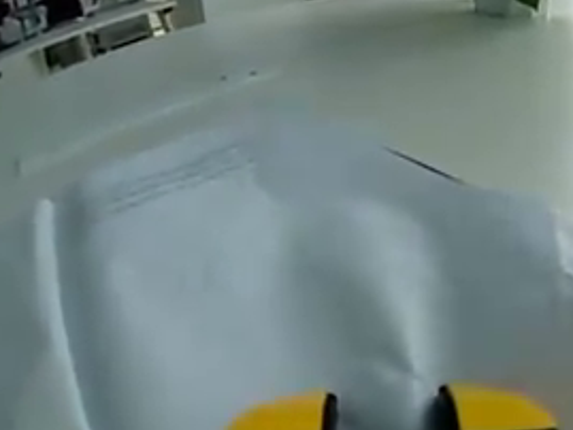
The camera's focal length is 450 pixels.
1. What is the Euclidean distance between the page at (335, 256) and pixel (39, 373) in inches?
5.2 inches
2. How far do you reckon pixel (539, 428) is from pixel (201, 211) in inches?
7.2 inches
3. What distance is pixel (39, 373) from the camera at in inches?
5.9 inches
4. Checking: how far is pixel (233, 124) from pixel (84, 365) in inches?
9.6 inches
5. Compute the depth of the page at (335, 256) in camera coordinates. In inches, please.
7.1 inches
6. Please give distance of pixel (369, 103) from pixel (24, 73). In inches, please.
85.7 inches
